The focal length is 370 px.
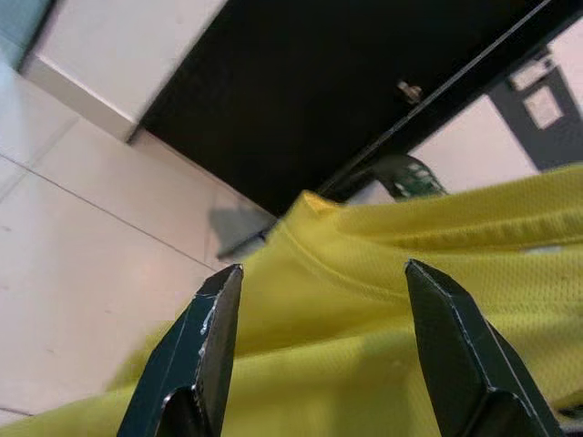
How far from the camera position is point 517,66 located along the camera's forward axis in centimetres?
107.6

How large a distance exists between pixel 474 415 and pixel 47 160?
3.567 ft

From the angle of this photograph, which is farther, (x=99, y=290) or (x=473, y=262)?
(x=99, y=290)

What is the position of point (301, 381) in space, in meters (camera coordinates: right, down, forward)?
(0.002, 0.053, 0.116)

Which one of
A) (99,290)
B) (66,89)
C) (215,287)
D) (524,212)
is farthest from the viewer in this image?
(66,89)

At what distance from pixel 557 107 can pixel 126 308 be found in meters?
1.39

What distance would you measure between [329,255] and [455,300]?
7.1 centimetres

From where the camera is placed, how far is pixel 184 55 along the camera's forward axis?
3.362ft

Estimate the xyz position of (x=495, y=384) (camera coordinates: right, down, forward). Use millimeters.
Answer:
(38, 31, 68)

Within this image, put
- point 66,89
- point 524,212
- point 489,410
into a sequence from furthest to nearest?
point 66,89, point 524,212, point 489,410

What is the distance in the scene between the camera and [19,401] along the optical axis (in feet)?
2.06

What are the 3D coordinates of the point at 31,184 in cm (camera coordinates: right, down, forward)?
(-62.3, -7.6, 86.7)

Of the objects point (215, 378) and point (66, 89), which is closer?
point (215, 378)

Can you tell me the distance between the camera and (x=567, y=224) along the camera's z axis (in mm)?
108

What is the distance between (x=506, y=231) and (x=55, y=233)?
957 mm

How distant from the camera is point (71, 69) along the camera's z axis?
1004 millimetres

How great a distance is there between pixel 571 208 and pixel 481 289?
0.04 meters

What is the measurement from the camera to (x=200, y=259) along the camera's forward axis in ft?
3.56

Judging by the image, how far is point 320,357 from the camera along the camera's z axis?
11.6 centimetres

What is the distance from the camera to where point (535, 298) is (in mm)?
101

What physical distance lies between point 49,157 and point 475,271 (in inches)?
42.19

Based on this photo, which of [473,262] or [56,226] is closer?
[473,262]

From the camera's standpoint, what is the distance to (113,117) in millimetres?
1078
